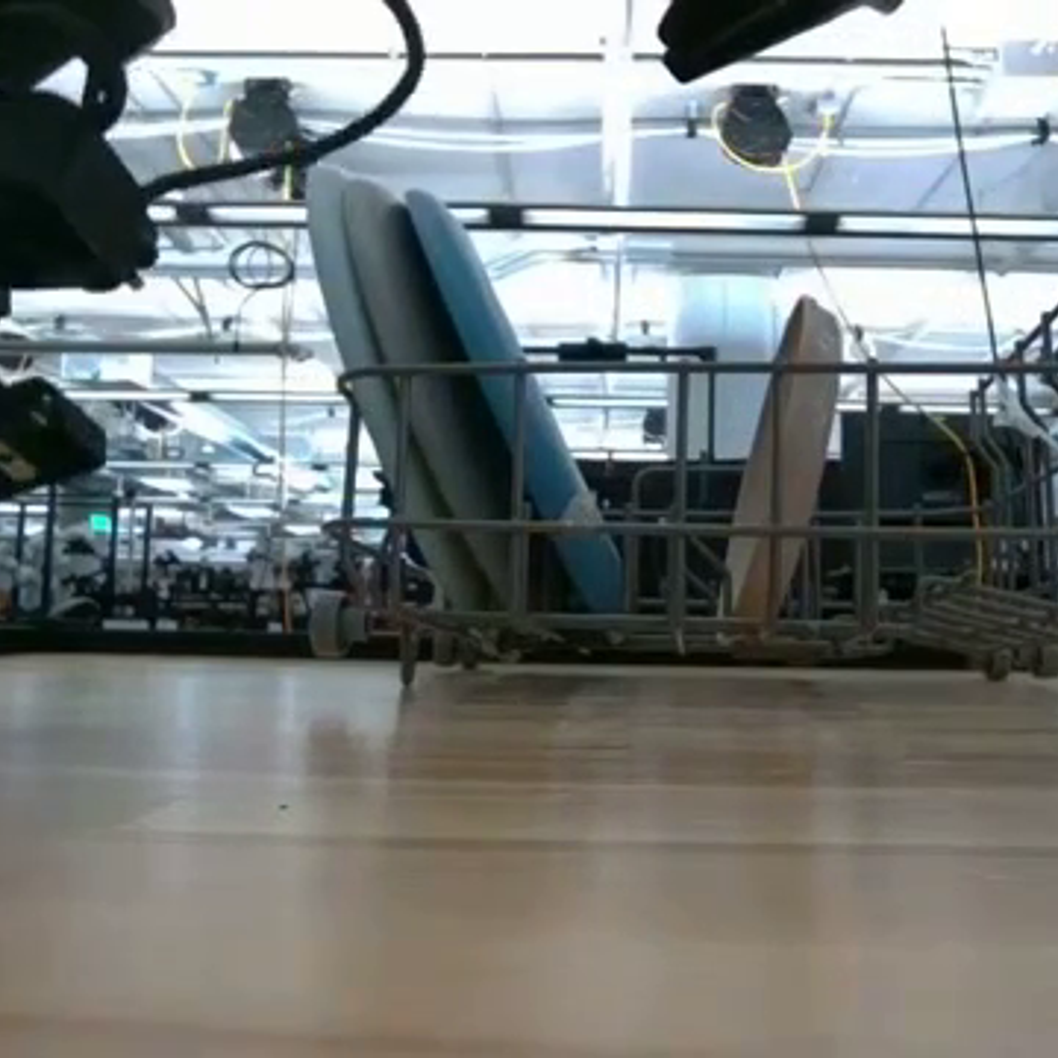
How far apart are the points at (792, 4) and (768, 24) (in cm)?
1.0
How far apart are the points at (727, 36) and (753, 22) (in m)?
0.009
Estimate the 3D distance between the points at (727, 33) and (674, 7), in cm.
4.0
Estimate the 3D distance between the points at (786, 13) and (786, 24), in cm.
0.4
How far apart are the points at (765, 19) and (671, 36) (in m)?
0.05
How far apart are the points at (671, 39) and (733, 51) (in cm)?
4.0
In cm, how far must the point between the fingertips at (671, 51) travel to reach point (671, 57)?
1.6
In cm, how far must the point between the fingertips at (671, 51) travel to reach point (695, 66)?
1.7
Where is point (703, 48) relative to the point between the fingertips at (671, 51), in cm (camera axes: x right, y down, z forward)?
1.2, -0.7, 1.2
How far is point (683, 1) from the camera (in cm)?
27.8
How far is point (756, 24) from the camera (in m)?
0.31
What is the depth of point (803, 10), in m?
0.31
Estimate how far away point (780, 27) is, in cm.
31.1
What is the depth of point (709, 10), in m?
0.28
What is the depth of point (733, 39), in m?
0.31
